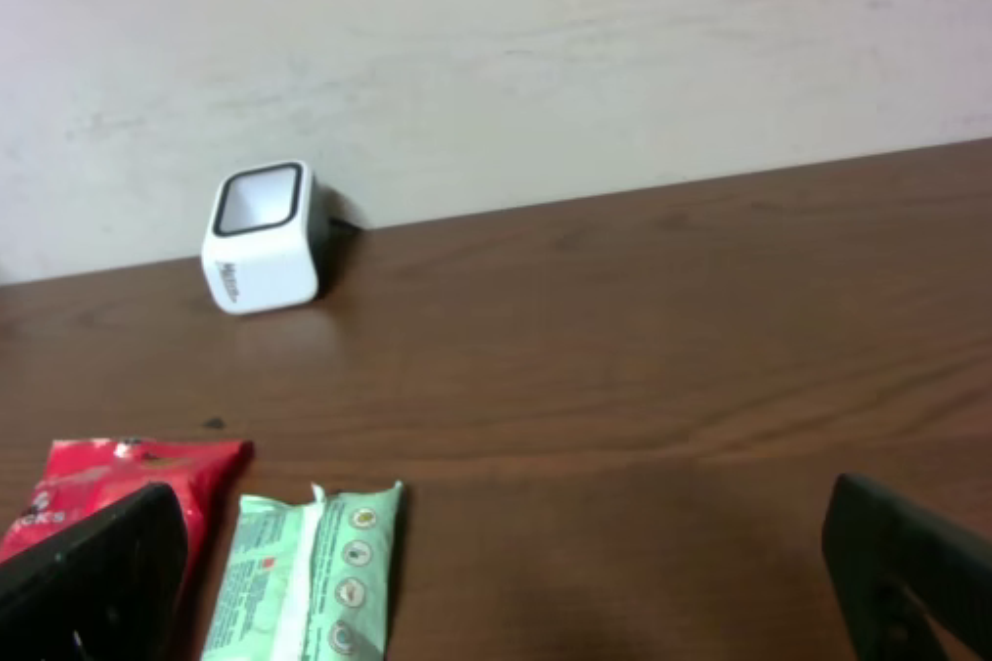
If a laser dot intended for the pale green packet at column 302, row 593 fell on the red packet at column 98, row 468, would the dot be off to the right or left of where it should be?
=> left
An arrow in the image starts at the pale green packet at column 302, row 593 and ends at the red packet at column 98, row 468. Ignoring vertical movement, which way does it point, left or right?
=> left
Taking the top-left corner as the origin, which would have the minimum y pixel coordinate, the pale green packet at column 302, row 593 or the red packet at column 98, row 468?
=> the red packet
